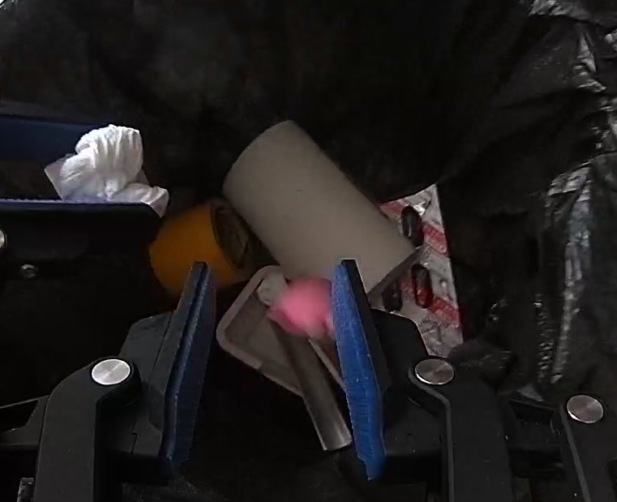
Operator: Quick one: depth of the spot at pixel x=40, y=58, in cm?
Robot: Roughly 15.7 cm.
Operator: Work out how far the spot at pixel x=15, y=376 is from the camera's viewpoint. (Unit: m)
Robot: It's about 0.164 m away.
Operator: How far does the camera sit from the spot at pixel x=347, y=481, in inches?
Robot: 7.1 in, roughly.
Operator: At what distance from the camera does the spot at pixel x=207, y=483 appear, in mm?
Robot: It's 176 mm away.
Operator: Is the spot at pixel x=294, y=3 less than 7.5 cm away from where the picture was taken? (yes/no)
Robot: no
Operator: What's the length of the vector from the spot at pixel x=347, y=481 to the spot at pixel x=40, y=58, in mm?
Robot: Estimated: 199 mm.
